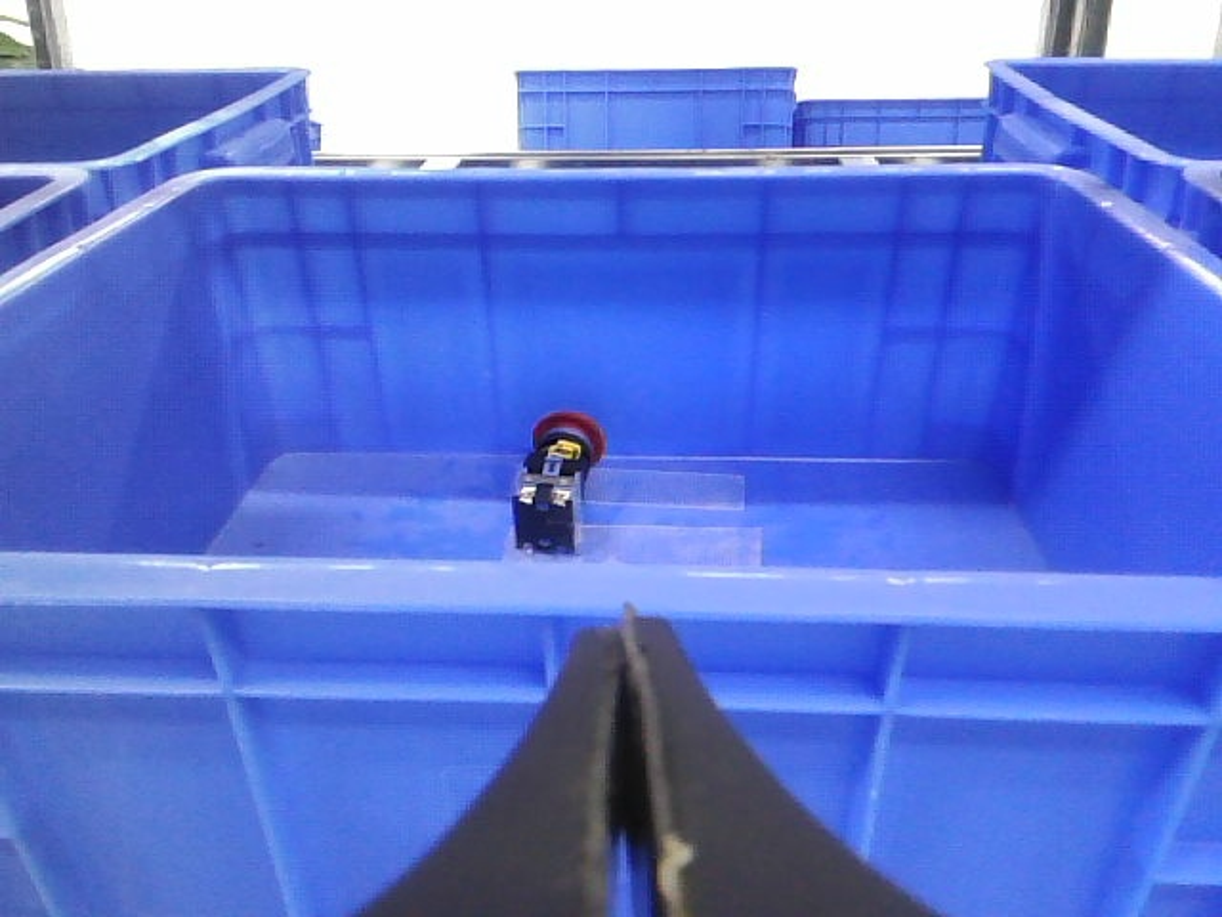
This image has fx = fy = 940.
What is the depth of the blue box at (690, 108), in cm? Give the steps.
Physical size: about 41.7 cm
Edges: (520, 110), (793, 107)
Size in pixels = sqrt((793 - 520)^2 + (110 - 107)^2) = 273 px
Depth = focal length * physical size / size in pixels = 940 * 41.7 / 273 = 143.6 cm
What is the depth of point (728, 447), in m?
0.52
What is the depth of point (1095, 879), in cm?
22.4
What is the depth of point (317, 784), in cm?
21.8
